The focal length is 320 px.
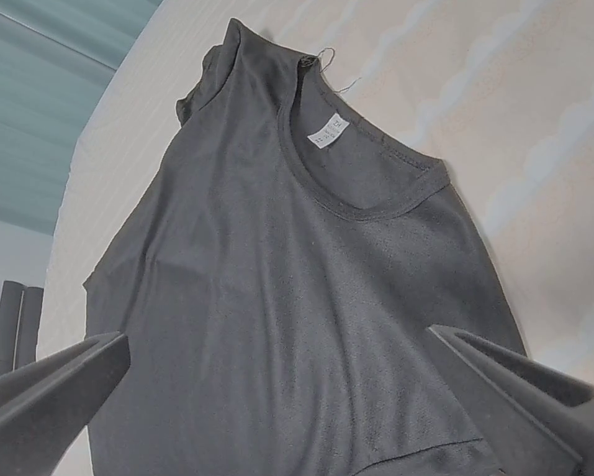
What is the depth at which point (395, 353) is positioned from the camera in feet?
0.59

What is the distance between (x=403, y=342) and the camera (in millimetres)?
179

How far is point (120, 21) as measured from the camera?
1.21 meters

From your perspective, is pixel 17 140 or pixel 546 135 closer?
pixel 546 135

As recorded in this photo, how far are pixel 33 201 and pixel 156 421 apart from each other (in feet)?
8.10

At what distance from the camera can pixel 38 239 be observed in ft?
7.04

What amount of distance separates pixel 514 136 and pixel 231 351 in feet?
0.84

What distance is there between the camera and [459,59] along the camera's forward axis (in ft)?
0.60

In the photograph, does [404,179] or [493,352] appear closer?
[493,352]

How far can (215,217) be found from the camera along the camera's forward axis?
324 millimetres

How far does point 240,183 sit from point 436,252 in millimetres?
195

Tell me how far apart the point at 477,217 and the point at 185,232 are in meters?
0.29

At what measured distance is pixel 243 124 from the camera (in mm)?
323

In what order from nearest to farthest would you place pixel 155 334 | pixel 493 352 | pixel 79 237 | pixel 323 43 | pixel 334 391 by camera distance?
pixel 493 352, pixel 334 391, pixel 323 43, pixel 155 334, pixel 79 237

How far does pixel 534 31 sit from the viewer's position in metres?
0.15

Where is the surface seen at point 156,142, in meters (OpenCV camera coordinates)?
(-0.245, -0.161, 0.511)

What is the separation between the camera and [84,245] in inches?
27.27

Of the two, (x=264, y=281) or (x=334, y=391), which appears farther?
(x=264, y=281)

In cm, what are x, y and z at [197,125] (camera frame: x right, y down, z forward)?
(-12.7, -14.1, 38.2)

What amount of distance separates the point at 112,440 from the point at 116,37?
5.585 ft

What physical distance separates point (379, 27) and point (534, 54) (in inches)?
5.25

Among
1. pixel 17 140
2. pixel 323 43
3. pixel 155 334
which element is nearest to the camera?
pixel 323 43

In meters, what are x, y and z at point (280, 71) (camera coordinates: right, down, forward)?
(-0.015, -0.167, 0.297)
